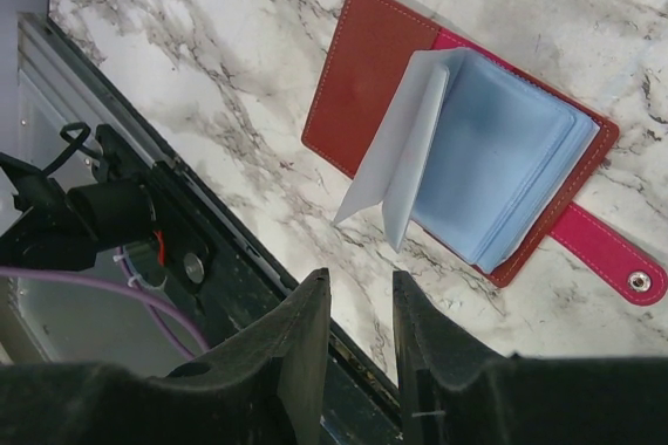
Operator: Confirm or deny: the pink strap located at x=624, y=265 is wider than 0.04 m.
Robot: no
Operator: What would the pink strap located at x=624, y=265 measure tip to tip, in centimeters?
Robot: ~5.6 cm
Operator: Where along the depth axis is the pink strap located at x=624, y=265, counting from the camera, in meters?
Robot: ~0.211 m
